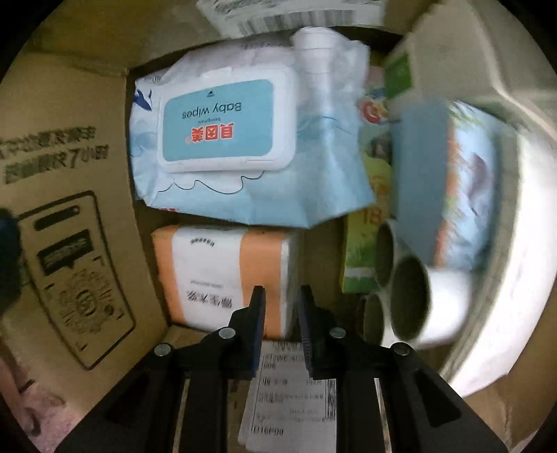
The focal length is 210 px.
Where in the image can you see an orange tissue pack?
(223, 275)

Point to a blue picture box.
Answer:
[446,181]

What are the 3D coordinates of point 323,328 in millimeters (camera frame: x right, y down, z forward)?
(19, 38, 80)

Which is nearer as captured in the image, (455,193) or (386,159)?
(455,193)

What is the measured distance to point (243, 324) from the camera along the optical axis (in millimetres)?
84

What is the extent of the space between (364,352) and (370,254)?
0.331 ft

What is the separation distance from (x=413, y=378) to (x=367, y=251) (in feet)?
0.38

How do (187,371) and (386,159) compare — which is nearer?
(187,371)

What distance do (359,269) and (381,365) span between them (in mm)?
105

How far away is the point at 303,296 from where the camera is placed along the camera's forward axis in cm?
10.6

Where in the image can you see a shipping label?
(289, 394)

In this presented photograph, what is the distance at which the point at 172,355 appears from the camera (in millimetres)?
61

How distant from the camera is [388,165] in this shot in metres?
0.12

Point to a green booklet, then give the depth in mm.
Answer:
[359, 258], 157 mm

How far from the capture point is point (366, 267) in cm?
15.6

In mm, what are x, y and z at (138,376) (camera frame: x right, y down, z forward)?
(-47, 49, 49)

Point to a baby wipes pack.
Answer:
(223,125)

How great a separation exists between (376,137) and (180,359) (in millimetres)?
159

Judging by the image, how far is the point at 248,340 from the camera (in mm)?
74

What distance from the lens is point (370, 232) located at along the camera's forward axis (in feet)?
0.48

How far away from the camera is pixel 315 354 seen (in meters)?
0.07
